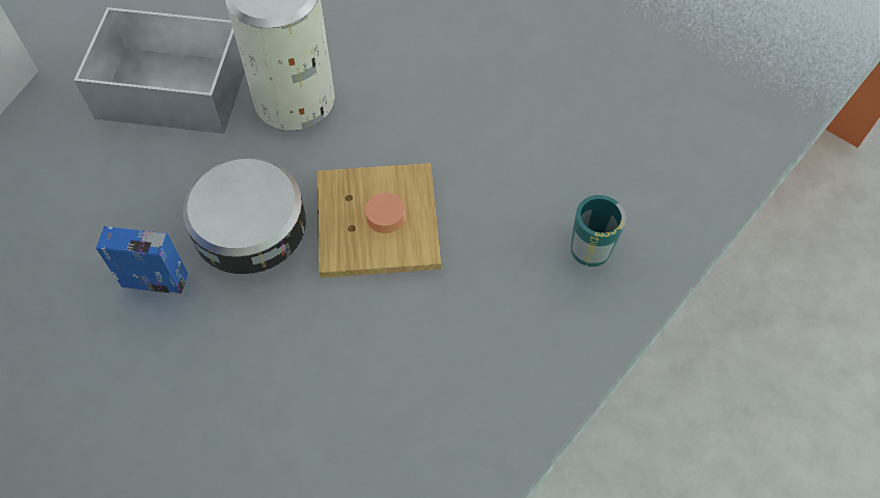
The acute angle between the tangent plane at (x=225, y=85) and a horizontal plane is 90°.
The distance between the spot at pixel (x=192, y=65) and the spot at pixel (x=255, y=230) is 8.0 inches.
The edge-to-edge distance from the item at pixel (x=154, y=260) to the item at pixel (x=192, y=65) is 5.1 inches.
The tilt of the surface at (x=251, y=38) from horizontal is 90°.
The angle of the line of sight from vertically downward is 30°.
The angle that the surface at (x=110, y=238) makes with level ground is 0°.
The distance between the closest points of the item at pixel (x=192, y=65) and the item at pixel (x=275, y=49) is 0.6 inches.
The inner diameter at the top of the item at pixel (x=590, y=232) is 1.1 inches.
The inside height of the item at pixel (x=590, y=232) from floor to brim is 1.7 inches.
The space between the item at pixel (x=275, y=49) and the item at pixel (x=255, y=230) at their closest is 1.9 inches.
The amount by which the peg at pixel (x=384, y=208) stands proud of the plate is 0.4 inches.
